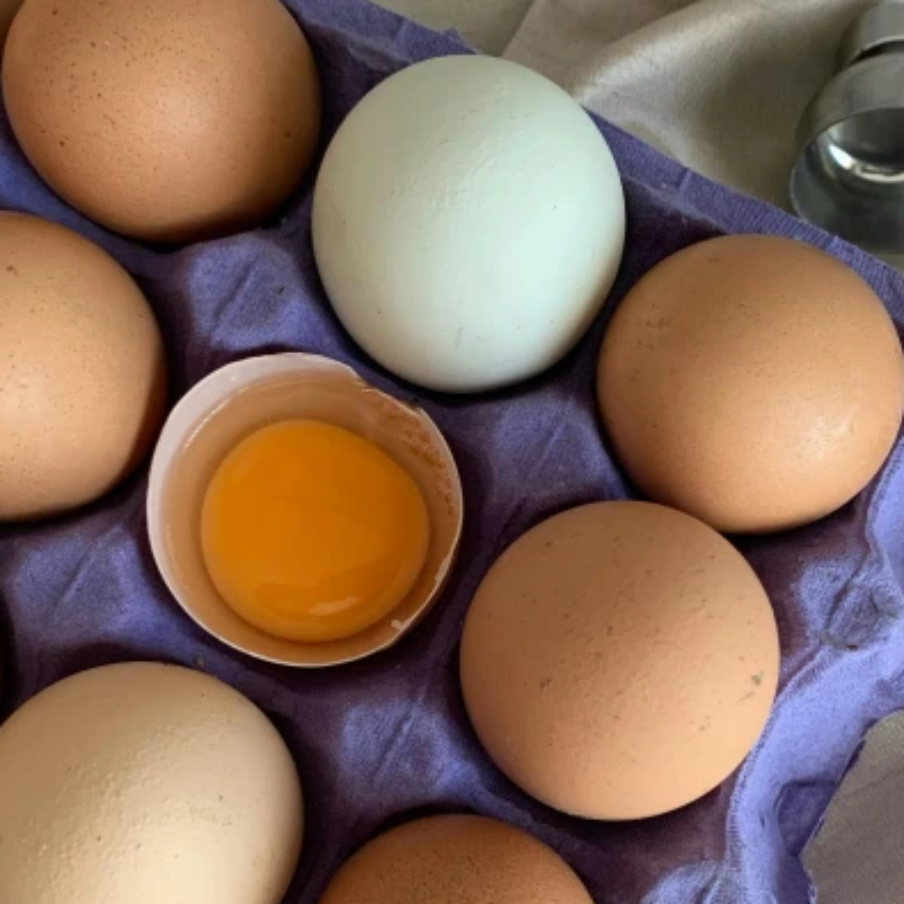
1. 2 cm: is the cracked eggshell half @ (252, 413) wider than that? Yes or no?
Yes
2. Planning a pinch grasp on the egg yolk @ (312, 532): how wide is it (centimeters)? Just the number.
3
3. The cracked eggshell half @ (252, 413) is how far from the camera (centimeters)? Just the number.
26
